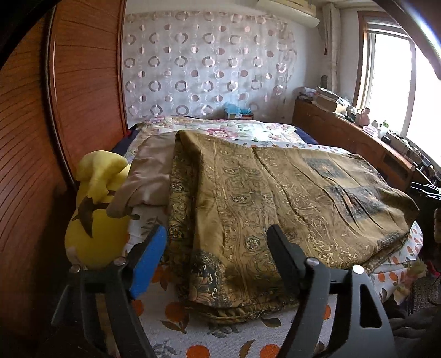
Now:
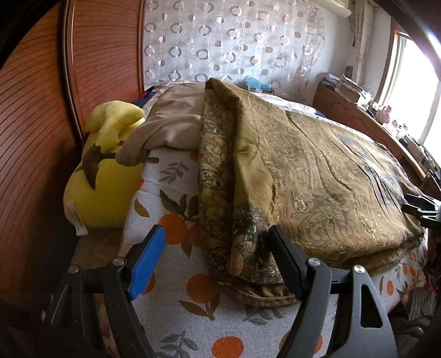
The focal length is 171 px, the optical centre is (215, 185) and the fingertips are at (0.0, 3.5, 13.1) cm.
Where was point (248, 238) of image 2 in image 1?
[199, 274]
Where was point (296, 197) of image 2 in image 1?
[248, 238]
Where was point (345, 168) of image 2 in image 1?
[307, 197]
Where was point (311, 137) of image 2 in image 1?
[275, 171]
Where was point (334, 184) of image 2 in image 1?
[291, 217]
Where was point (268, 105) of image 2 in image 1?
[234, 146]
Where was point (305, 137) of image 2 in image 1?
[267, 174]
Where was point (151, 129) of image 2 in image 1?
[131, 189]
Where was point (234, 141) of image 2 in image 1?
[196, 196]
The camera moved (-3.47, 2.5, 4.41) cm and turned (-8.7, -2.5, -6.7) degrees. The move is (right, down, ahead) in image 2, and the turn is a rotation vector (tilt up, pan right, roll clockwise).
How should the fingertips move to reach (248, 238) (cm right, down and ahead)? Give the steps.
Match in image 1: (199, 274)
Lens distortion: too large to triangulate
Depth: about 10.0 cm
Right of the camera = (x - centre x) * depth / focal length = (248 - 215) * 10.0 / 171 = 1.9 cm
Down from the camera = (y - centre y) * depth / focal length = (238 - 185) * 10.0 / 171 = 3.1 cm
From the fingertips = (right, down, depth) - fingertips = (1.9, 3.1, 10.0) - (0.0, 3.5, 13.1) = (1.9, -0.4, -3.1) cm
Would the fingertips close on that exact spot? maybe
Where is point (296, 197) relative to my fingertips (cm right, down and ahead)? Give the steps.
Match in image 1: (248, 238)
Lens distortion: too large to triangulate
Depth: about 13.9 cm
Right of the camera: about 7.1 cm
Down from the camera: about 1.1 cm
From the fingertips = (right, down, depth) - fingertips = (7.1, 1.1, 13.9) - (0.0, 3.5, 13.1) = (7.1, -2.4, 0.8) cm
Would the fingertips close on that exact spot? no
